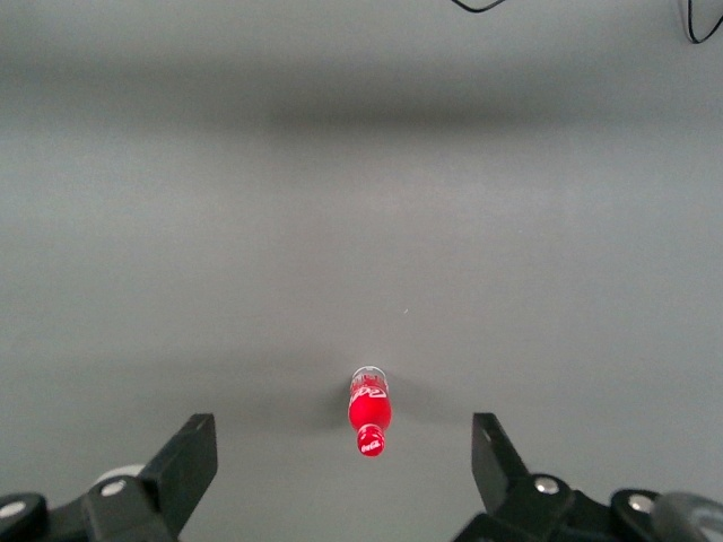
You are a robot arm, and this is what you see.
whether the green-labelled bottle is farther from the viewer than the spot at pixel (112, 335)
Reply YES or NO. This image doesn't seem to have a green-labelled bottle in it.
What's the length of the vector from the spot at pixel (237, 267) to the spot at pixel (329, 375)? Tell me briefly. ~19.8 cm
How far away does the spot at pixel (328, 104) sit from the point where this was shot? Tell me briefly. Maybe 60.2 cm.
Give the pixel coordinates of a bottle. (369, 412)
